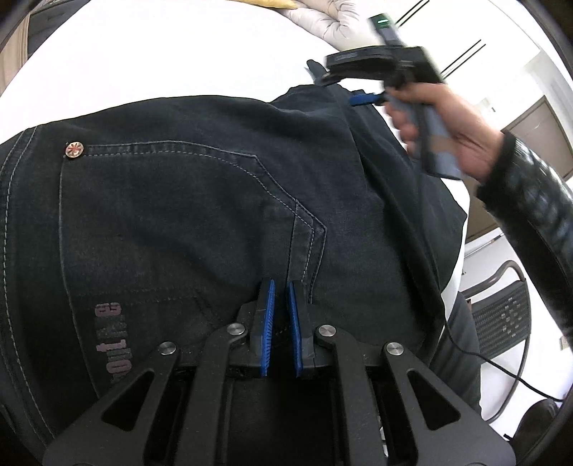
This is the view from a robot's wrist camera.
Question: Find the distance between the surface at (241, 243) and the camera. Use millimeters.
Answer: 122 mm

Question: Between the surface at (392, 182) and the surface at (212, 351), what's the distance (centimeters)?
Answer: 22.2 cm

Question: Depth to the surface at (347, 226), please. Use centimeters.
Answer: 16.2 cm

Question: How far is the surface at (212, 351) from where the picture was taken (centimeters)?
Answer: 6.6 cm

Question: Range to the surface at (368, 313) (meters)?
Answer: 0.153 m

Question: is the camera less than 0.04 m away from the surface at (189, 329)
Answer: no

